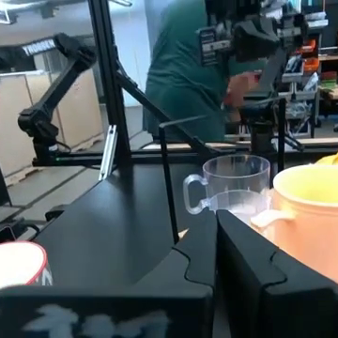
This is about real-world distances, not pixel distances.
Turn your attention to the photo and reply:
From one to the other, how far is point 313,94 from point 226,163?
6.914 feet

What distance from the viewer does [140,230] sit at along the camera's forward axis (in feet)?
1.55

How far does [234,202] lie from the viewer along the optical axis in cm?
29.8

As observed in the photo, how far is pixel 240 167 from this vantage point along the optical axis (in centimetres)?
34.0

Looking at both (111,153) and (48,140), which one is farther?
(48,140)

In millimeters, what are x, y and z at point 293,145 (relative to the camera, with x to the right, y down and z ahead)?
(302, -58, 720)

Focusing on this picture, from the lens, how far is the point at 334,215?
21.1cm

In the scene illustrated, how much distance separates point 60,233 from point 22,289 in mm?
493

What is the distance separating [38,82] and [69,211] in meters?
3.22

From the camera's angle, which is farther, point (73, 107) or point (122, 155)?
point (73, 107)

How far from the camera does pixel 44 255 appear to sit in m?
0.24

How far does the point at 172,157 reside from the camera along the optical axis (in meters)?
0.77

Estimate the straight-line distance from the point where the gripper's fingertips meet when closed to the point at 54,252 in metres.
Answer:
0.39

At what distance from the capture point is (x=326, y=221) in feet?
0.70

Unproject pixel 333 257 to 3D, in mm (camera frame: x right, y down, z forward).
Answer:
(126, 68, 225)

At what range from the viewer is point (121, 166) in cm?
78.3

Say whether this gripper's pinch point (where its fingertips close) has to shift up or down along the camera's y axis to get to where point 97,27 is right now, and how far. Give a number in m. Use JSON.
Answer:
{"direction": "up", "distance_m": 0.344}

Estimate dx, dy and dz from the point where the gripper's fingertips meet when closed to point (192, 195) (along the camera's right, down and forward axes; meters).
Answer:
(0.010, 0.011, 0.232)

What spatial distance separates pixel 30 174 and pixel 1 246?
11.354 feet

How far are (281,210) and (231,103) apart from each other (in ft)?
1.67

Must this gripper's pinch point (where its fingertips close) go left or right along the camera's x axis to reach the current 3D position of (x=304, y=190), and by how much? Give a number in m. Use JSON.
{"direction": "right", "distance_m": 0.108}

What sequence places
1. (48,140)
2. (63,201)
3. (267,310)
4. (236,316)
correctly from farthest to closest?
(63,201) → (48,140) → (236,316) → (267,310)

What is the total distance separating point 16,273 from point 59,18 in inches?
202.14

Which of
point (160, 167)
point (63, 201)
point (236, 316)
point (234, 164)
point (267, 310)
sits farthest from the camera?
point (63, 201)

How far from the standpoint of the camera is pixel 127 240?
1.470 ft

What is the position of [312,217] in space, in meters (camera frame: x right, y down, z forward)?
(0.106, 0.036, 0.218)

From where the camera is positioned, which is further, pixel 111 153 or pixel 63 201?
pixel 63 201
